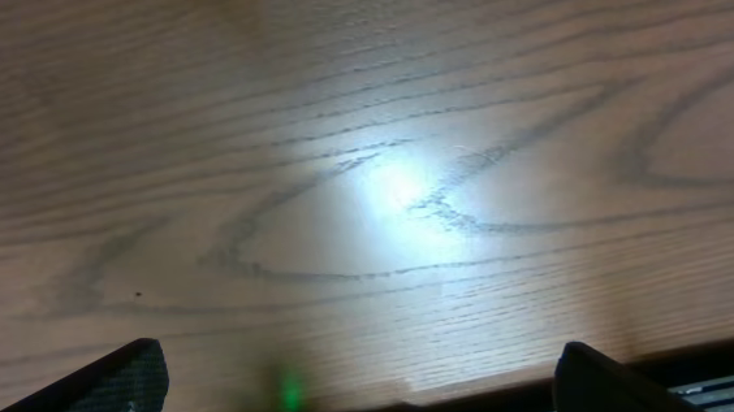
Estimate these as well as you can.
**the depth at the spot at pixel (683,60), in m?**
Close to 0.181 meters.

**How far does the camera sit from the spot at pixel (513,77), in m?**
Roughly 0.181 meters from the viewpoint.

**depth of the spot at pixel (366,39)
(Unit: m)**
I'd say 0.169 meters.

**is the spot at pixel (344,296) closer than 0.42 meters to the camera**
yes

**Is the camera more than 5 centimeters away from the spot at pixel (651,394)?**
yes

